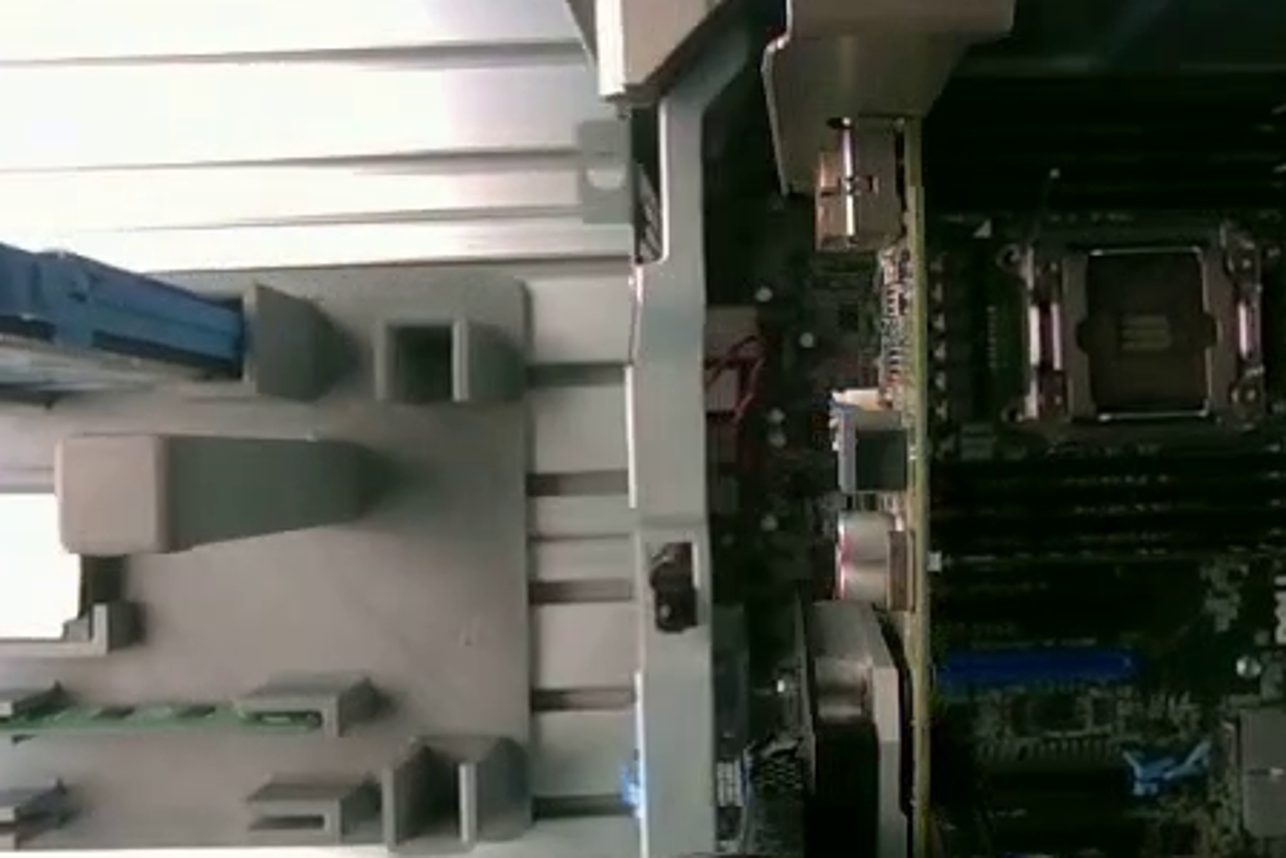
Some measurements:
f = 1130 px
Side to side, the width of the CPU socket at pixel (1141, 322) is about 83mm.
